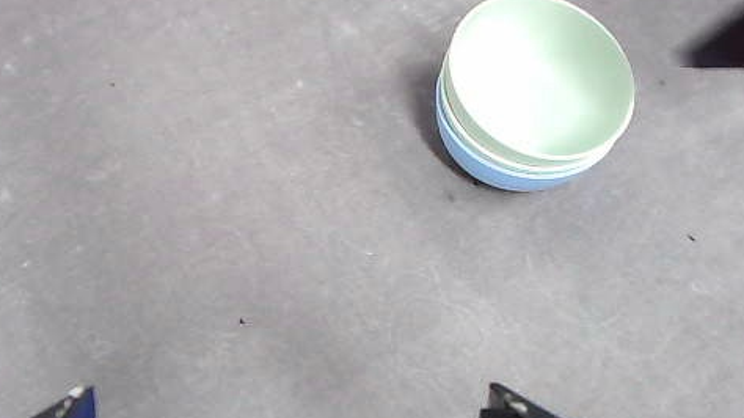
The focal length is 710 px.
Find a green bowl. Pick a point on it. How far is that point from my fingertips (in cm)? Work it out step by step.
Where the fingertips would meet: at (288, 410), depth: about 13.3 cm
Green bowl: at (537, 76), depth: about 57.5 cm
Forward = object depth - fingertip depth = 57.5 - 13.3 = 44.2 cm
Right of the fingertips: about 20.0 cm
Down from the fingertips: about -18.0 cm
Total distance = sqrt(forward^2 + right^2 + down^2) = sqrt(44.2^2 + 20.0^2 + (-18.0)^2) = 51.7 cm
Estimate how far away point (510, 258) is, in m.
0.539
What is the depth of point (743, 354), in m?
0.512
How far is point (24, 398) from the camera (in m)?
0.489
